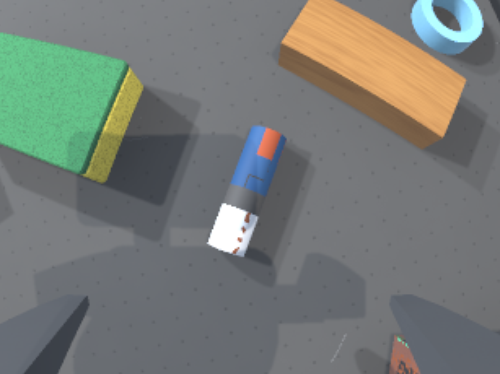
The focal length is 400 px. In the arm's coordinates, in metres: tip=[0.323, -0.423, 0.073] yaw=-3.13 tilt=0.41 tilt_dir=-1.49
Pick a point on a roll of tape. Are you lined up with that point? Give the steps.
Roll of tape: pixel (453, 5)
Spot straight below the gripper: (245, 272)
Error right in the picture: about 0.149 m
Error up in the picture: about 0.178 m
Picture right, in the arm's axes = (cos(yaw), sin(yaw)) = (cos(-3.13), sin(-3.13)) = (-1.000, -0.012)
Picture up, in the arm's axes = (-sin(yaw), cos(yaw)) = (0.012, -1.000)
Move = error right * picture right + error up * picture up = 0.149 * (-1.000, -0.012) + 0.178 * (0.012, -1.000) = (-0.147, -0.180) m
Goal = tip + move = (0.323, -0.423) + (-0.147, -0.180) = (0.176, -0.603) m
Distance to move = sqrt((-0.147)^2 + (-0.180)^2) = 0.232 m
Lined up (within 0.02 m)? 0.232 >= 0.02, so no
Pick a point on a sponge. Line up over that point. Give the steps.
Sponge: pixel (52, 103)
Spot straight below the gripper: (245, 272)
Error right in the picture: about -0.106 m
Error up in the picture: about 0.093 m
Picture right, in the arm's axes = (cos(yaw), sin(yaw)) = (cos(-3.13), sin(-3.13)) = (-1.000, -0.012)
Picture up, in the arm's axes = (-sin(yaw), cos(yaw)) = (0.012, -1.000)
Move = error right * picture right + error up * picture up = -0.106 * (-1.000, -0.012) + 0.093 * (0.012, -1.000) = (0.107, -0.092) m
Goal = tip + move = (0.323, -0.423) + (0.107, -0.092) = (0.430, -0.515) m
Distance to move = sqrt(0.107^2 + (-0.092)^2) = 0.141 m
Lined up before the move (within 0.02 m)? 0.141 >= 0.02, so no
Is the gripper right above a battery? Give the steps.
Battery: pixel (248, 191)
Spot straight below the gripper: (245, 272)
Error right in the picture: about 0.002 m
Error up in the picture: about 0.045 m
Picture right, in the arm's axes = (cos(yaw), sin(yaw)) = (cos(-3.13), sin(-3.13)) = (-1.000, -0.012)
Picture up, in the arm's axes = (-sin(yaw), cos(yaw)) = (0.012, -1.000)
Move = error right * picture right + error up * picture up = 0.002 * (-1.000, -0.012) + 0.045 * (0.012, -1.000) = (-0.001, -0.045) m
Goal = tip + move = (0.323, -0.423) + (-0.001, -0.045) = (0.322, -0.468) m
Distance to move = sqrt((-0.001)^2 + (-0.045)^2) = 0.045 m
Lined up (within 0.02 m)? 0.045 >= 0.02, so no
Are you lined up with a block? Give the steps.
Block: pixel (372, 70)
Spot straight below the gripper: (245, 272)
Error right in the picture: about 0.070 m
Error up in the picture: about 0.110 m
Picture right, in the arm's axes = (cos(yaw), sin(yaw)) = (cos(-3.13), sin(-3.13)) = (-1.000, -0.012)
Picture up, in the arm's axes = (-sin(yaw), cos(yaw)) = (0.012, -1.000)
Move = error right * picture right + error up * picture up = 0.070 * (-1.000, -0.012) + 0.110 * (0.012, -1.000) = (-0.069, -0.111) m
Goal = tip + move = (0.323, -0.423) + (-0.069, -0.111) = (0.254, -0.534) m
Distance to move = sqrt((-0.069)^2 + (-0.111)^2) = 0.131 m
Lined up (within 0.02 m)? 0.131 >= 0.02, so no
